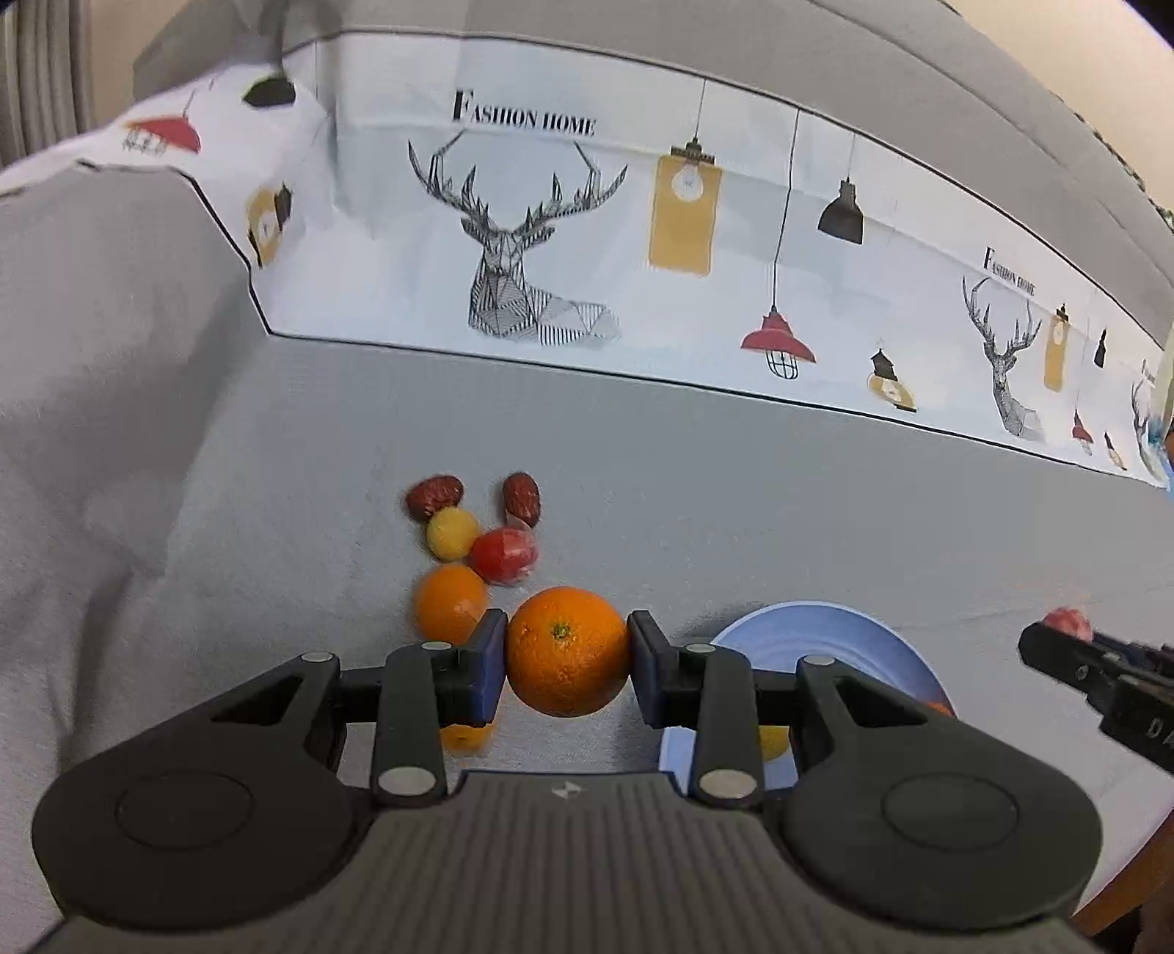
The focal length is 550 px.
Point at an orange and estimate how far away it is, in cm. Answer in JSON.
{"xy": [566, 650], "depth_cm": 13.1}
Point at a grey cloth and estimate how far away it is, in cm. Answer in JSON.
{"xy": [734, 500], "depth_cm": 35.2}
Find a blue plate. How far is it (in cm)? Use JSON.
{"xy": [829, 630], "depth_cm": 28.0}
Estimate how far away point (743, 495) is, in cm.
35.6
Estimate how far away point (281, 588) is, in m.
0.249
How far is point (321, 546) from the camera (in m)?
0.269
